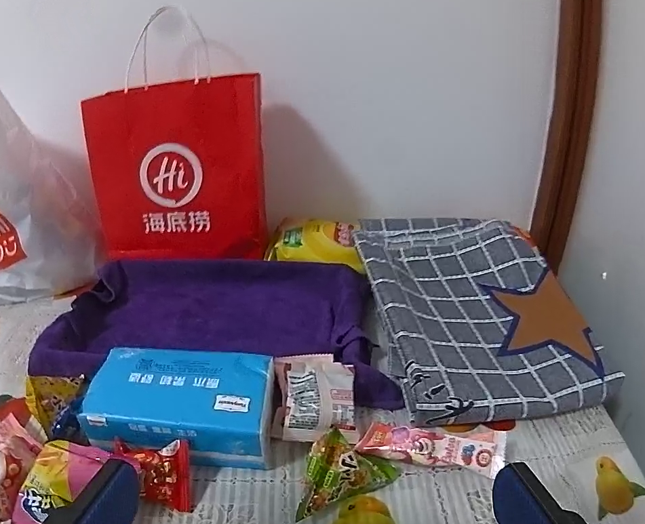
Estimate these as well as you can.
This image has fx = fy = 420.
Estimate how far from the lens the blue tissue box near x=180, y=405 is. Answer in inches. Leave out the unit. 11.2
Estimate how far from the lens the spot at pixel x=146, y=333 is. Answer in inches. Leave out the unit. 17.7
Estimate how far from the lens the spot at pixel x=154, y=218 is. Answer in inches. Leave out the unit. 20.5
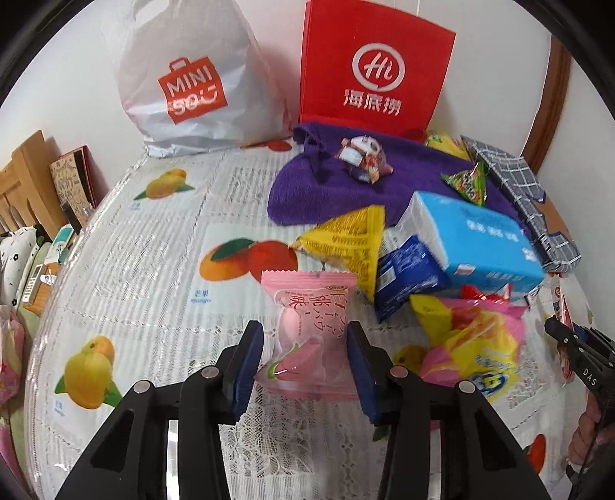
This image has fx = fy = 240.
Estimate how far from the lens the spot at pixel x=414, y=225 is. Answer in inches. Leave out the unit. 7.4
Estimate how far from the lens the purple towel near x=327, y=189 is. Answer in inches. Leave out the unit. 8.0
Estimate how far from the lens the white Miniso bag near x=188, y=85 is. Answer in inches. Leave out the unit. 8.7
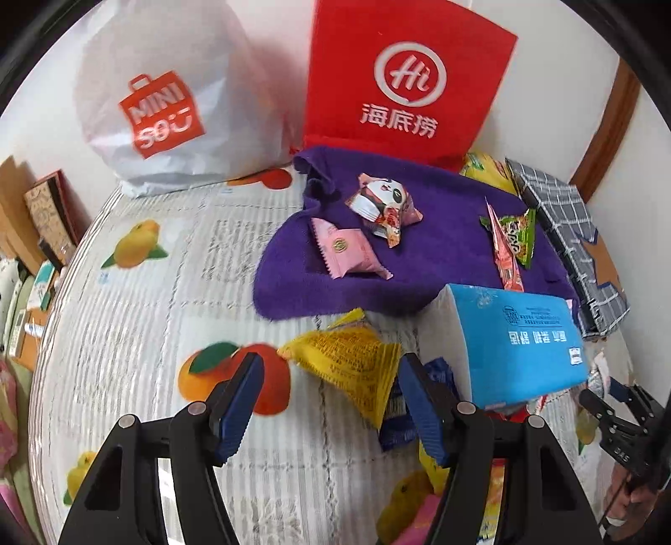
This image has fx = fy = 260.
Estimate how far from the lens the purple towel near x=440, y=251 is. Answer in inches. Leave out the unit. 9.9
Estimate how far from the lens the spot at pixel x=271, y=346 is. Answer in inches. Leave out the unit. 7.0
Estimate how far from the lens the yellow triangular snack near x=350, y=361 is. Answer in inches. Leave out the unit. 5.3
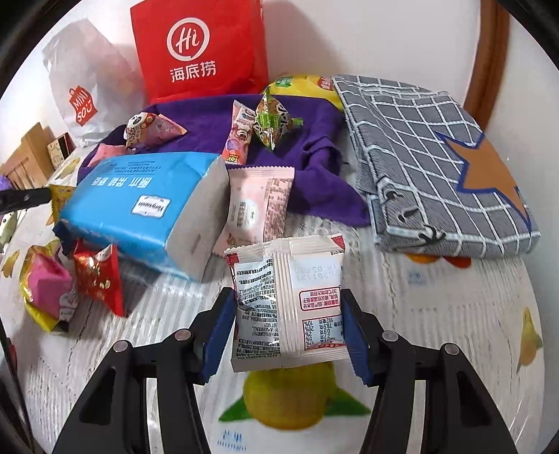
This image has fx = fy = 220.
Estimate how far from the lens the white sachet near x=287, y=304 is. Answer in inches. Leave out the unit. 4.0
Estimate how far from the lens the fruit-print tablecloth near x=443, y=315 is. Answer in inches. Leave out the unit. 4.8
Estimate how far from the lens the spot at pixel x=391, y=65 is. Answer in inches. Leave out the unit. 12.5
